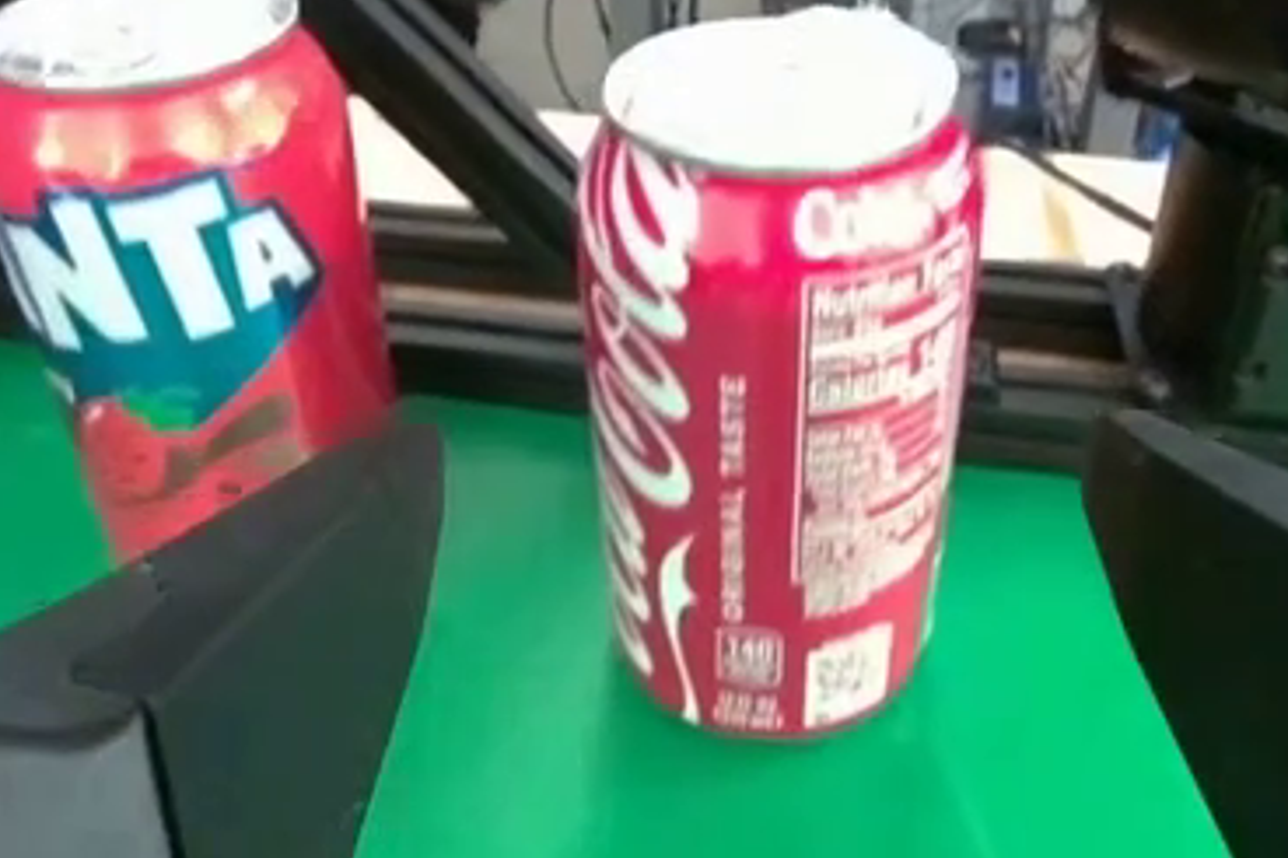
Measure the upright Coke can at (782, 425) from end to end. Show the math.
True size ≈ 12.9 cm
Endpoints: (782, 15), (782, 737)
Size in the image = 737 − 15 = 722 px
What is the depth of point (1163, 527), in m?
0.094
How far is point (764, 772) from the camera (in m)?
0.211
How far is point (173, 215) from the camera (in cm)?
18.6
